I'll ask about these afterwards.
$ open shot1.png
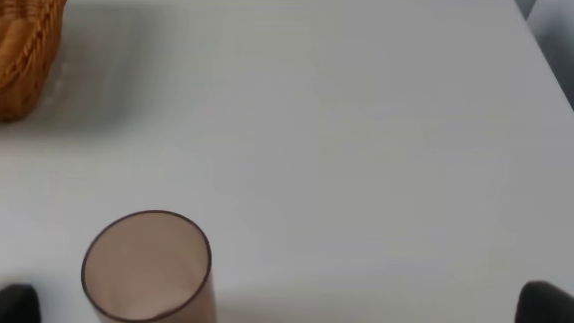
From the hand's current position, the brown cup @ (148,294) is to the left.
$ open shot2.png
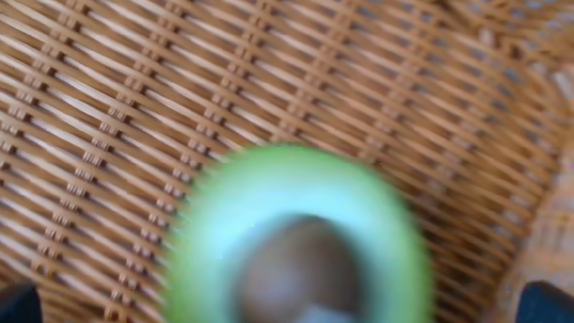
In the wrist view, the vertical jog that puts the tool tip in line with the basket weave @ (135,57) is 26 mm up.
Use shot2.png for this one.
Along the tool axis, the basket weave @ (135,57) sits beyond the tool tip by 100 mm.
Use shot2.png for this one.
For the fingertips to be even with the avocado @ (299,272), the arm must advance 37 mm.
